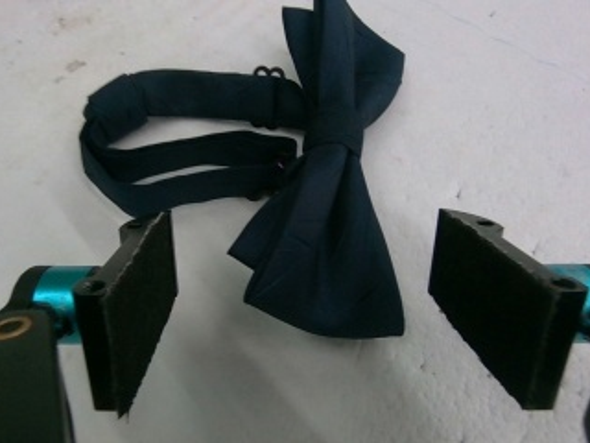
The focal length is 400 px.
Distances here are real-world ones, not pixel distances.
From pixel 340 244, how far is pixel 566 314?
52 millimetres

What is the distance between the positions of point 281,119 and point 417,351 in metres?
0.09

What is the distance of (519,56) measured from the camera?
176mm

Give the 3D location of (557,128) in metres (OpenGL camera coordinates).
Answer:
(0.098, 0.035, -0.158)

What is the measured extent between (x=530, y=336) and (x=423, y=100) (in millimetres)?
115

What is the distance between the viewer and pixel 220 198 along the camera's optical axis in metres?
0.14

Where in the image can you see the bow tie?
[327,222]

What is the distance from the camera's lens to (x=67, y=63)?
16.8cm

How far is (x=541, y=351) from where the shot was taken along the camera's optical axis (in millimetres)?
68

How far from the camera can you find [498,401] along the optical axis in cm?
11.3

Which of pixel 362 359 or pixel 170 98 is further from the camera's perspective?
pixel 170 98

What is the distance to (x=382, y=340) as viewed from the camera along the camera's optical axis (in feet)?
0.39

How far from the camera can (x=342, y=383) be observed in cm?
11.3

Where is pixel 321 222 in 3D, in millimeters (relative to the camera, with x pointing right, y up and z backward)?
(7, 0, -104)

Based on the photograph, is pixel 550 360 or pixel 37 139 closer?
pixel 550 360

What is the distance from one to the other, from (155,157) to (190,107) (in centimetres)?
2.5

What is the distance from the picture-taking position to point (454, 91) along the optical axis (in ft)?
0.54

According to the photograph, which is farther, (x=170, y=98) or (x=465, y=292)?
(x=170, y=98)
